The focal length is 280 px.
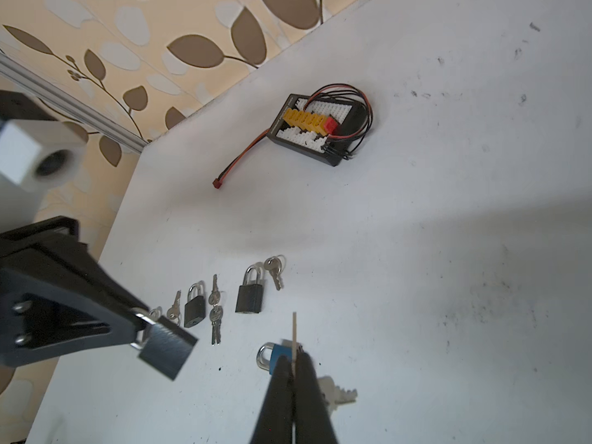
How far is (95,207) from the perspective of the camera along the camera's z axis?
2.555 ft

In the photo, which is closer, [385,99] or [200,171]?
[385,99]

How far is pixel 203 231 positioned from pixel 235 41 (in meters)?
0.354

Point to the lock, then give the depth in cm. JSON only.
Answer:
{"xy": [168, 350], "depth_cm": 17.4}

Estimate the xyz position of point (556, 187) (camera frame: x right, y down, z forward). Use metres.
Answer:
(0.170, -0.022, 0.181)

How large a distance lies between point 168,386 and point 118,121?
2.450 feet

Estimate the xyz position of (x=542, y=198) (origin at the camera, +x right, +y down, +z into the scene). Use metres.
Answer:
(0.163, -0.015, 0.183)

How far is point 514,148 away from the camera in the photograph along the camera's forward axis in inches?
8.01

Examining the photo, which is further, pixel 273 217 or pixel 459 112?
pixel 273 217

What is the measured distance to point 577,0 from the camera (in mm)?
211

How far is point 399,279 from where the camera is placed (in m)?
0.223

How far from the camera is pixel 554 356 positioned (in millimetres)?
156

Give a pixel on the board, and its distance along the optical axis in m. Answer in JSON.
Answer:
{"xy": [316, 125], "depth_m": 0.312}

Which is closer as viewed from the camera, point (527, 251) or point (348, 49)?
point (527, 251)

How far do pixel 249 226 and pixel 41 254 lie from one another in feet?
0.726

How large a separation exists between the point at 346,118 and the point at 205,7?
38.0 centimetres

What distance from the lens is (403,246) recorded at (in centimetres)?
23.0

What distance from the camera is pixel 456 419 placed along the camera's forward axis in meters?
0.173

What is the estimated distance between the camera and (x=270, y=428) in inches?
2.48
